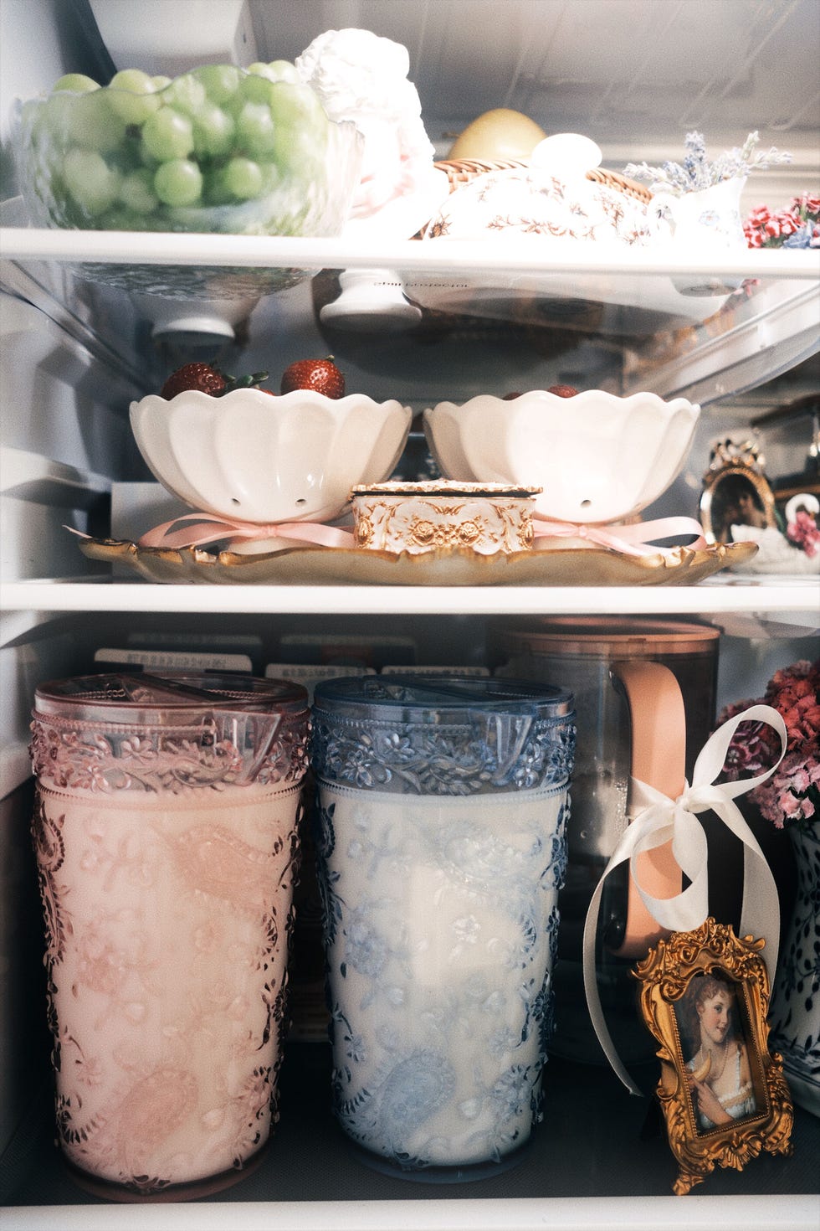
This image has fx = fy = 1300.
**What's the 3D distance the blue lace-covered jar at [442, 909] to the pink lace-covered jar at [167, 921]?
Options: 13 cm | 6 cm**
13 cm

**How far apart, point to point, are the clear glass bowl at [190, 157] and the gold scalloped tray at [419, 569]?
Options: 71 cm | 21 cm | 39 cm**
21 cm

**How far does the white ribbon bow at [691, 861] lie from the point of view of this shot?
Options: 65 cm | 30 cm**
65 cm

